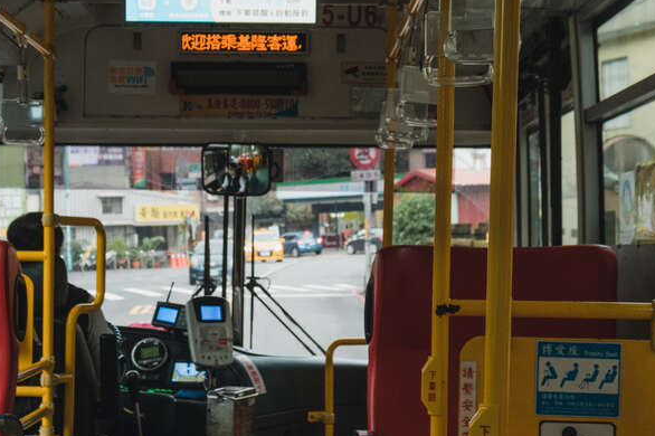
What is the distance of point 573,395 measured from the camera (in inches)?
82.7

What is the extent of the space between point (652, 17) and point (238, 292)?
2416 mm

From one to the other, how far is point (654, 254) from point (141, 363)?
7.68 feet

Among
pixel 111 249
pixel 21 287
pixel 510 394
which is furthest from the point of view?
pixel 111 249

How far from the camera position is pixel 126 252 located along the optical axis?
5.21 meters

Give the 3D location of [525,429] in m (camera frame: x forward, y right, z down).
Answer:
(2.09, 0.39, 0.42)

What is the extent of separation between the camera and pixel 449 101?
2383mm

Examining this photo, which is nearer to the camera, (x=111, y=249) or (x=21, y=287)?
(x=21, y=287)

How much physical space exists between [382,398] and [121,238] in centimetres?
245

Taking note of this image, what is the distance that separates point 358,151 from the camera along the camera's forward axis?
19.2 feet

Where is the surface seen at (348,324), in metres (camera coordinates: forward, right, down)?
(5.27, 0.10, 0.54)

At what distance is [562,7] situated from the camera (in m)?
4.84

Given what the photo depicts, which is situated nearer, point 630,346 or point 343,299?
point 630,346

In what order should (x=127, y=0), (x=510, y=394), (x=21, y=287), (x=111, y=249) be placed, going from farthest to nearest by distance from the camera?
1. (x=111, y=249)
2. (x=127, y=0)
3. (x=21, y=287)
4. (x=510, y=394)

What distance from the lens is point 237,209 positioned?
5.45m

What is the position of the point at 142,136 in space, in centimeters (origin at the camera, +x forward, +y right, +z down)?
(577, -105, -46)

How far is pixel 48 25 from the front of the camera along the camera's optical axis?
4.15 m

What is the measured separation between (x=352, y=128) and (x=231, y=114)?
2.22 ft

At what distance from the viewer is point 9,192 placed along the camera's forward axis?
5.83m

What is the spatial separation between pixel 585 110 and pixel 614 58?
0.32 m

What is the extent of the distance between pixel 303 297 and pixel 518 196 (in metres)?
1.42

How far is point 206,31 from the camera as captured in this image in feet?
18.0

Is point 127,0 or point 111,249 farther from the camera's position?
point 111,249
